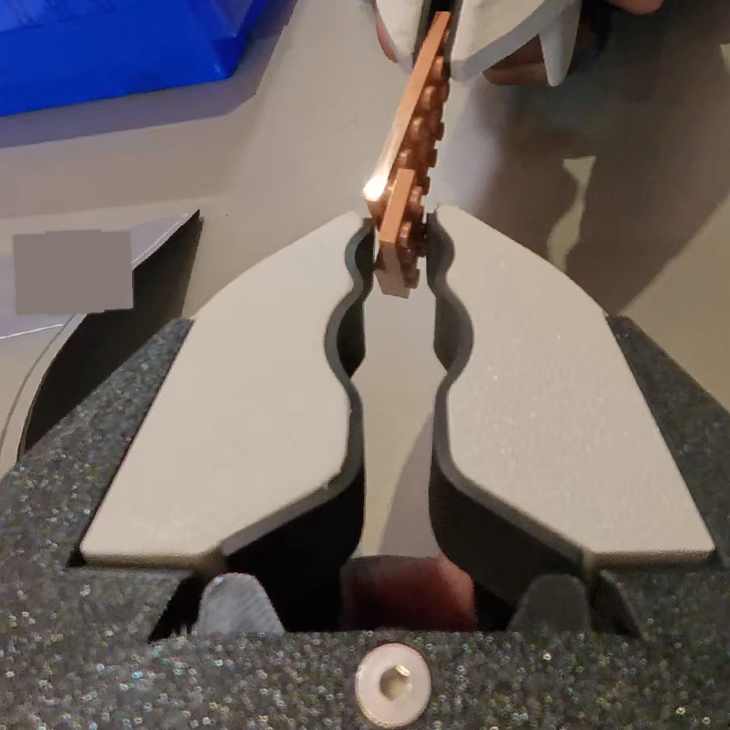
* **which farther the point at [505, 336] or the point at [385, 0]:** point at [385, 0]
* **closest to lens, the point at [599, 357] or the point at [183, 42]:** point at [599, 357]
* **lens-to-point at [563, 461] distance (inches):** 2.9
* **the point at [385, 0] / the point at [183, 42] distance (inches):** 8.4
* **the point at [563, 461] distance from the point at [691, 155] (inches):** 7.1
